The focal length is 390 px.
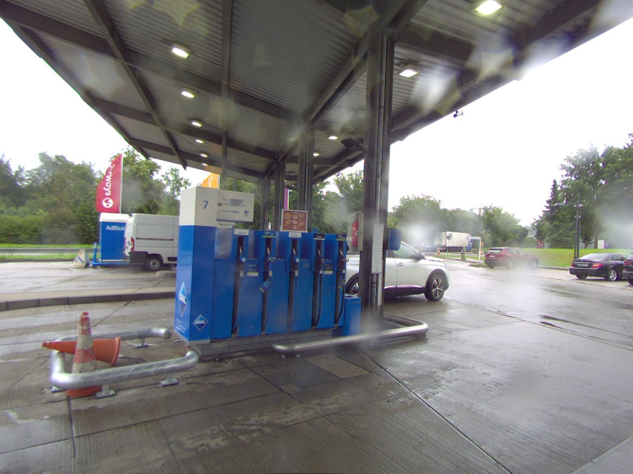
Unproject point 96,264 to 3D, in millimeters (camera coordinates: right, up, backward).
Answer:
(-11125, -1330, -19395)

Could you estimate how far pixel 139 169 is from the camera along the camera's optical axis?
39673 mm

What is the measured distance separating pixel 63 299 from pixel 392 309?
23.2ft

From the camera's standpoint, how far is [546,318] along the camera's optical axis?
316 inches

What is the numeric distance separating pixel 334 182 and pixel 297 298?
61.3 metres

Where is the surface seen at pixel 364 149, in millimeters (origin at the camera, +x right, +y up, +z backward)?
(774, 1368, -6385)

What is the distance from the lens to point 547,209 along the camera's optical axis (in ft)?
155

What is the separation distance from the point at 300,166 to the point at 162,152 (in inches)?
550

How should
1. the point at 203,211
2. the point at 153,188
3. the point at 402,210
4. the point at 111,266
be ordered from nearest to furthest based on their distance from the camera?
1. the point at 203,211
2. the point at 111,266
3. the point at 153,188
4. the point at 402,210

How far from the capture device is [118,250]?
1869 centimetres

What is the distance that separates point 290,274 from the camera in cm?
536

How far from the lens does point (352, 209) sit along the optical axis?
648 cm

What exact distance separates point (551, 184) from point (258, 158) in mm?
41290

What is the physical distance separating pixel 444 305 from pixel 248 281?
5620 mm

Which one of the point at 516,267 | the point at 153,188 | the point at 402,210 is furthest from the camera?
the point at 402,210

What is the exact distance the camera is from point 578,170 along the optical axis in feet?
168

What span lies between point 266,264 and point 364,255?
2.08 m

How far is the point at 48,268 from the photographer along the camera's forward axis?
1555 centimetres

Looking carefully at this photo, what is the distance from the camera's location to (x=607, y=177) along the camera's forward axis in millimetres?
47707

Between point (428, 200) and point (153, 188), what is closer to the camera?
point (153, 188)

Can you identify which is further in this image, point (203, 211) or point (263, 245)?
point (263, 245)

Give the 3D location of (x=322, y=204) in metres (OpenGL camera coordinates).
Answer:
(0.77, 4.22, -52.17)

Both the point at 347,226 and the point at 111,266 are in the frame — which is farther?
the point at 111,266
